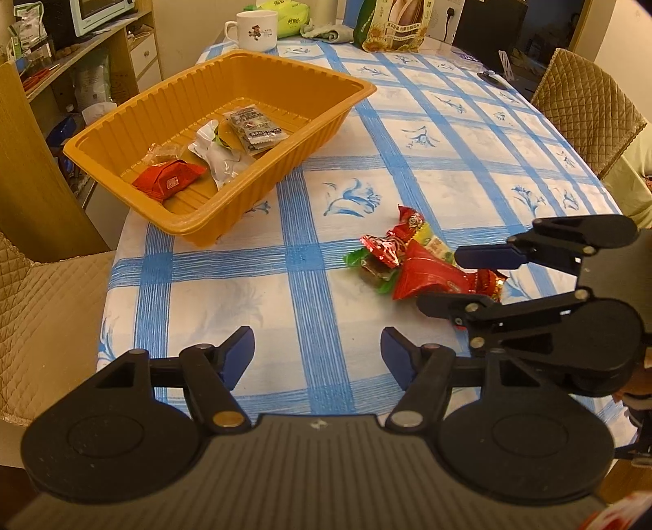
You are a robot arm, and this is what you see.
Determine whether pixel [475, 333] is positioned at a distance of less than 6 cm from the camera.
no
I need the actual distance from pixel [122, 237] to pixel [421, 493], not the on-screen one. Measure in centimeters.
28.4
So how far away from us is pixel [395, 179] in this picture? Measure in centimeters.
30.1
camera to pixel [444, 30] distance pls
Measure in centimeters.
88.7
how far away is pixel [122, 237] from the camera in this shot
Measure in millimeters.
236
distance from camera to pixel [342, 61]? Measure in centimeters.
49.5
